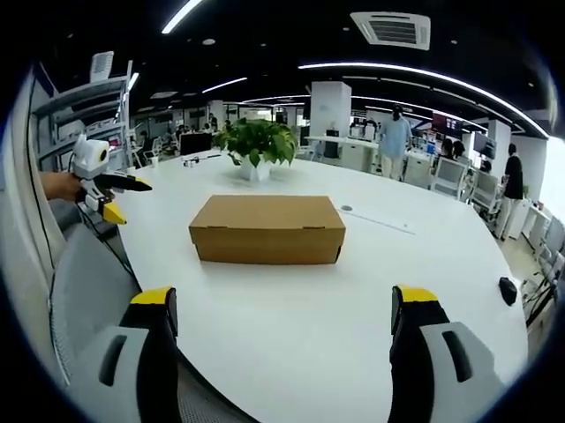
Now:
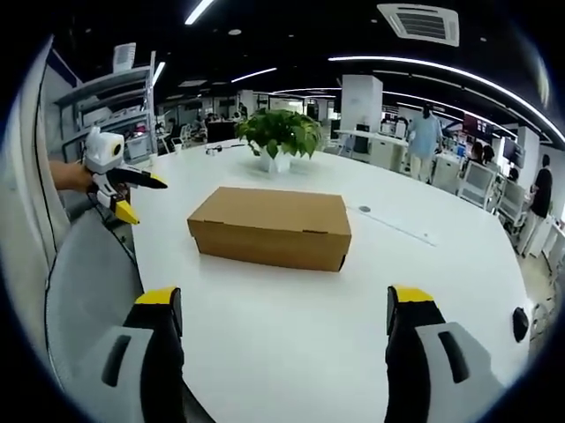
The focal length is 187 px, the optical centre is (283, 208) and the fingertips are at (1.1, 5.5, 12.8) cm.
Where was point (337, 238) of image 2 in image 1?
[332, 232]
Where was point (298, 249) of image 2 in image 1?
[297, 246]
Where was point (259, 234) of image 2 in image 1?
[260, 235]
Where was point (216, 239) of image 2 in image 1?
[218, 243]
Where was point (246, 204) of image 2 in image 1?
[244, 209]
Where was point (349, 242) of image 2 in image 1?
[343, 235]
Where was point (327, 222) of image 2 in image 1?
[320, 219]
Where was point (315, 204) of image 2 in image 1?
[307, 204]
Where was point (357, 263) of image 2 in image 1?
[348, 256]
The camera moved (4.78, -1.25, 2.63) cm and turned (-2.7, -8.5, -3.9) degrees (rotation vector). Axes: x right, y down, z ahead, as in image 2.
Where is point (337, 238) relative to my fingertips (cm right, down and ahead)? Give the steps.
Match in image 1: (332, 232)
Lens distortion: small
Without the rotation = (332, 232) rotated by (2.7, 8.5, 3.9) degrees = (361, 228)
Shift in x = 361 - 337 = 24 px
Pixels from centre = 361 - 283 = 78 px
Depth = (focal length * move right - pixels from centre * move ahead) / shift = (187 * 4.78 - 78 * 2.63) / 24 = (893.86 - 205.14) / 24 = 688.72 / 24 = 28.7 cm
Right of the camera ≈ 8.5 cm
Down from the camera ≈ 4.8 cm
Offset = (right, down, depth) - fingertips = (8.5, 4.8, 28.7) - (1.1, 5.5, 12.8) = (7.4, -0.7, 15.9) cm
If I closed now, would that point be between the fingertips? no
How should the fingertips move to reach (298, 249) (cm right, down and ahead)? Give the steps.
Match in image 1: (297, 246)
Lens distortion: small
Without the rotation = (297, 246) rotated by (2.7, 8.5, 3.9) degrees = (323, 239)
Shift in x = 323 - 298 = 25 px
Pixels from centre = 323 - 283 = 40 px
Depth = (focal length * move right - pixels from centre * move ahead) / shift = (187 * 4.78 - 40 * 2.63) / 25 = (893.86 - 105.2) / 25 = 788.66 / 25 = 31.5 cm
Right of the camera ≈ 2.6 cm
Down from the camera ≈ 7.2 cm
Offset = (right, down, depth) - fingertips = (2.6, 7.2, 31.5) - (1.1, 5.5, 12.8) = (1.5, 1.7, 18.7) cm
If I closed now, would that point be between the fingertips? no
